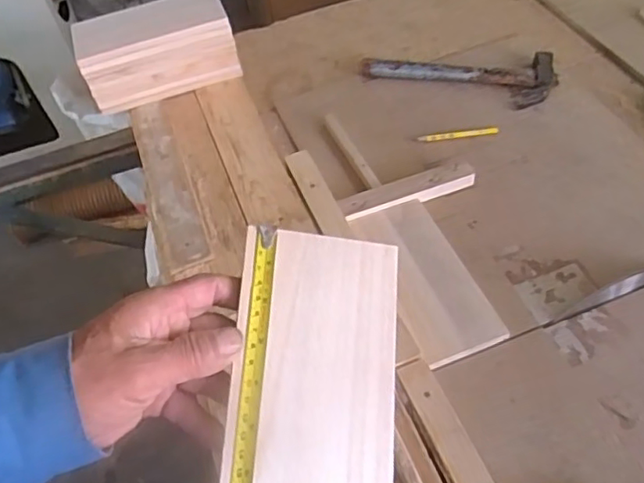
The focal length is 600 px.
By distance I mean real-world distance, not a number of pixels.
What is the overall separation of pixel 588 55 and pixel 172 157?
0.622 metres

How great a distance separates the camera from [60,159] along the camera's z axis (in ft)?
3.406

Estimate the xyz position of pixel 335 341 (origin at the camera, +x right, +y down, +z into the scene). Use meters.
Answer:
(0.009, 0.063, 0.376)

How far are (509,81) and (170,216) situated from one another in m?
0.506

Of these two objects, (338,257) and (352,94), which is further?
(352,94)

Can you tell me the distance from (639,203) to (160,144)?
2.043 ft

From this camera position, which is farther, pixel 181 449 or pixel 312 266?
pixel 181 449

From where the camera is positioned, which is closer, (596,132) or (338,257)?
(338,257)

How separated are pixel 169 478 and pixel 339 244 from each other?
3.631 ft

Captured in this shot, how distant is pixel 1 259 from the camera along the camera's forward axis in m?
1.738

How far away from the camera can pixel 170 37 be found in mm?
841

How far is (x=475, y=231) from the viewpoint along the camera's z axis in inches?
27.96

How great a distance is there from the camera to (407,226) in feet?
2.320

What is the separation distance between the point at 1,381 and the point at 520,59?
81.6 centimetres

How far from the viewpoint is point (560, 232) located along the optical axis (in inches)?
26.92

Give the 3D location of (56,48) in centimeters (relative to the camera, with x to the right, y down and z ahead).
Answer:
(-67.4, -49.0, 154.8)

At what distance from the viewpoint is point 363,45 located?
984 mm

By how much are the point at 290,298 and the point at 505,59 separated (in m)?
0.680

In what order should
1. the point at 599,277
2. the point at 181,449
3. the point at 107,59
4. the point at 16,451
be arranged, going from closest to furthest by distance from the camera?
1. the point at 16,451
2. the point at 599,277
3. the point at 107,59
4. the point at 181,449

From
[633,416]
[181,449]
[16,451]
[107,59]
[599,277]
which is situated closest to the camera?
[16,451]

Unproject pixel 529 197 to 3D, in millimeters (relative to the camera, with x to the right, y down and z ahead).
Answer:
(254, -54, 725)

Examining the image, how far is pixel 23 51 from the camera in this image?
1534mm

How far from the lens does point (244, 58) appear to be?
1.002m
